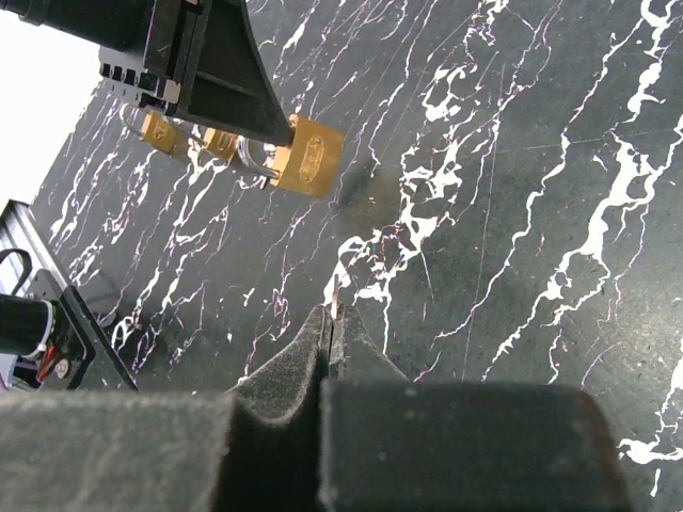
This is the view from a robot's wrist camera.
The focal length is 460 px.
<question>checking depth order, the spot at pixel (x=34, y=371) or the spot at pixel (x=367, y=31) nearer the camera?</question>
<answer>the spot at pixel (x=367, y=31)</answer>
<question>Looking at this photo, what's the depth of the spot at pixel (x=257, y=185)? A rough figure will do.</question>
<answer>398 mm</answer>
<question>how far away is the spot at pixel (x=236, y=191) from the camera in this shot
A rough figure will do.</question>
<answer>413 mm</answer>
<question>Which would the camera see as farther away: the spot at pixel (x=398, y=329) or the spot at pixel (x=0, y=96)?</question>
<answer>the spot at pixel (x=0, y=96)</answer>
<question>Give me the depth of the spot at pixel (x=670, y=257). A rough figure will do.</question>
<answer>206 mm</answer>
<question>What's the spatial distance between the spot at pixel (x=257, y=185) and the spot at pixel (x=236, y=191)? A rough figure will do.</question>
<answer>26 mm</answer>
<question>Roughly how far is the spot at pixel (x=398, y=329) from the spot at pixel (x=34, y=371) in the actual scene? A rough figure will do.</question>
<answer>457 mm</answer>
